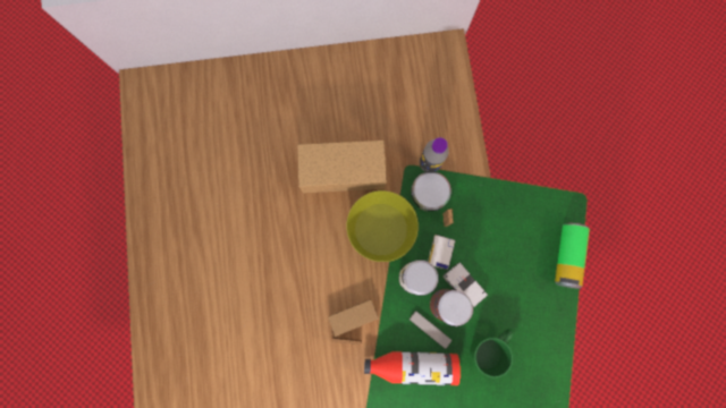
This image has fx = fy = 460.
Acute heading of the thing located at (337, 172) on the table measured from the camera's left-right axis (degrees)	3 deg
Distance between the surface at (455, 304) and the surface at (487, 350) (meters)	0.18 m
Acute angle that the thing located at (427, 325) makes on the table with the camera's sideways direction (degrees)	39 deg
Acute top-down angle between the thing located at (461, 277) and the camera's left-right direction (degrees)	50 deg
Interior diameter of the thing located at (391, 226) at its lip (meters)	0.15 m
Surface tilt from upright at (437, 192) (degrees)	90 deg
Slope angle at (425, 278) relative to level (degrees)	0 deg
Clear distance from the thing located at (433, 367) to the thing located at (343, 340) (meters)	0.03 m
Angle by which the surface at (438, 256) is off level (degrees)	1 deg
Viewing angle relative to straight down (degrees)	10 deg
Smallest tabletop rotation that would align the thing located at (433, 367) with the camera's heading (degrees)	89 deg
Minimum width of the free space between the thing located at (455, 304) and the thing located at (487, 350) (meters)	0.06 m
